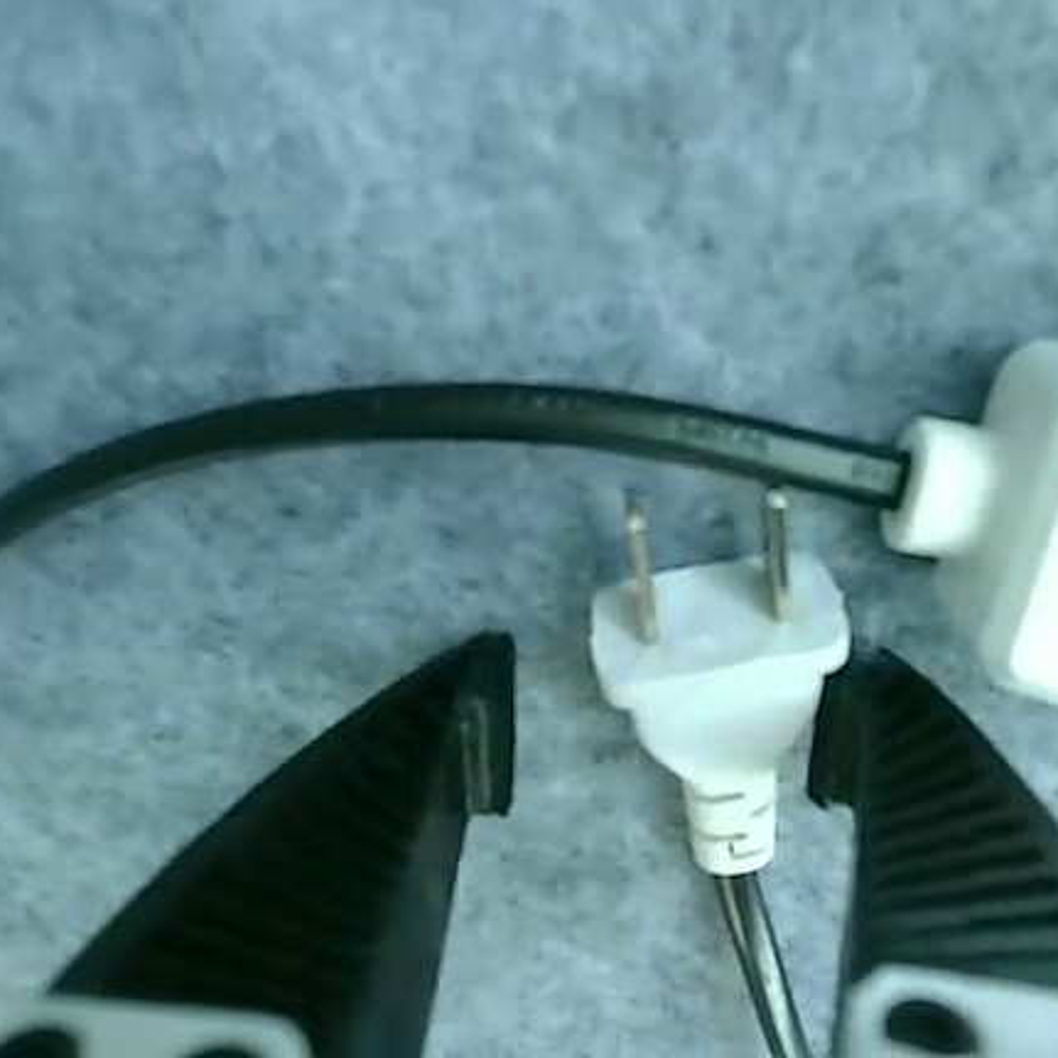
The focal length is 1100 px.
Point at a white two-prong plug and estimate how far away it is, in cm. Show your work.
Pixel: (715, 654)
Opposite edges: (605, 694), (823, 678)
Apparent size = √((823 − 605)² + (694 − 678)²) = 219 px
Real size ≈ 2.1 cm
Distance = focal length × real size ÷ apparent size = 1100 × 2.1 ÷ 219 = 10.5 cm
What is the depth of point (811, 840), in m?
0.13
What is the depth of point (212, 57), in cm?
8.6
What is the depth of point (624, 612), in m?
0.11
